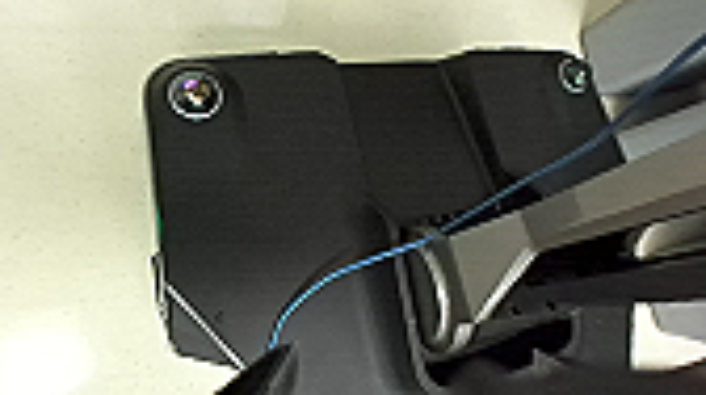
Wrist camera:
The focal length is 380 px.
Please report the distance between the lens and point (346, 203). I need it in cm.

It's 41.7 cm away.

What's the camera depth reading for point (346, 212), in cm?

Its depth is about 41.3 cm.

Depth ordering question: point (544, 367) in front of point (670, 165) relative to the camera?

no

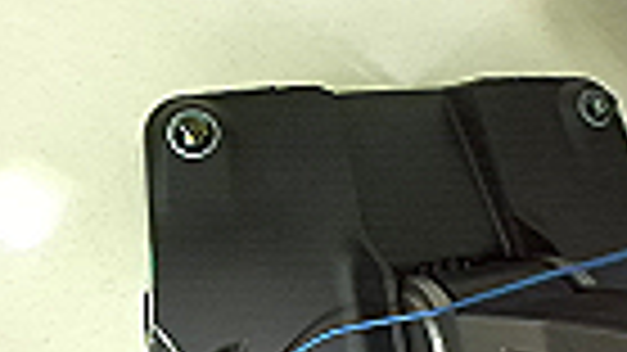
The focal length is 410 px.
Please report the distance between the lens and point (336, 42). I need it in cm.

It's 81.6 cm away.

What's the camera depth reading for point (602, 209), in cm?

Its depth is about 52.7 cm.

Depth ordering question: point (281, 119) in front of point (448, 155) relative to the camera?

yes

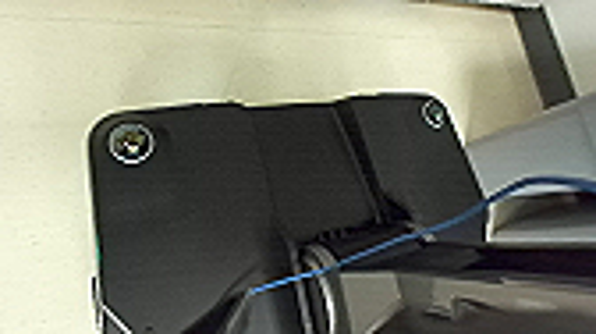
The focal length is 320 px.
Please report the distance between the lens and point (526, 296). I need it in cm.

It's 21.0 cm away.

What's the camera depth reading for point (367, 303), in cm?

Its depth is about 32.0 cm.

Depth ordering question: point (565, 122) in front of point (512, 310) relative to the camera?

no

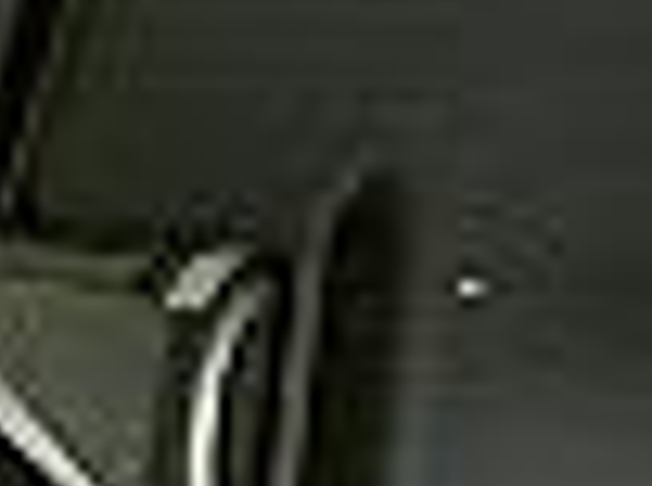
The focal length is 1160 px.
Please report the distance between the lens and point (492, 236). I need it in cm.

It's 43.9 cm away.

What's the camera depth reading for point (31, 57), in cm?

Its depth is about 56.3 cm.

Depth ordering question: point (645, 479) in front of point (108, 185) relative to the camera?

yes

